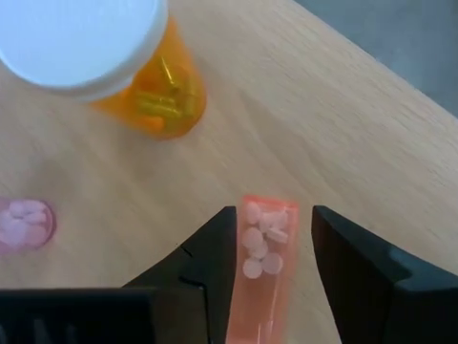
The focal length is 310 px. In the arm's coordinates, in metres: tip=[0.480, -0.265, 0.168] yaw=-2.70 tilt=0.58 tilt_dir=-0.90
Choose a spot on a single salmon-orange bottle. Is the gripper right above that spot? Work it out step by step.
Single salmon-orange bottle: pixel (261, 263)
Where the gripper would land: (283, 223)
Error right in the image ≈ -0.008 m
Error up in the image ≈ -0.015 m
Image right, in the arm's axes = (cos(yaw), sin(yaw)) = (cos(-2.70), sin(-2.70)) = (-0.904, -0.427)
Image up, in the arm's axes = (-sin(yaw), cos(yaw)) = (0.427, -0.904)
Move = error right × image right + error up × image up = -0.008 × (-0.904, -0.427) + (-0.015) × (0.427, -0.904) = (0.001, 0.017) m
New position = tip + move = (0.480, -0.265) + (0.001, 0.017) = (0.481, -0.248) m
Length of the move = √(0.001² + 0.017²) = 0.017 m
Lined up (within 0.02 m)? 0.017 < 0.02, so yes
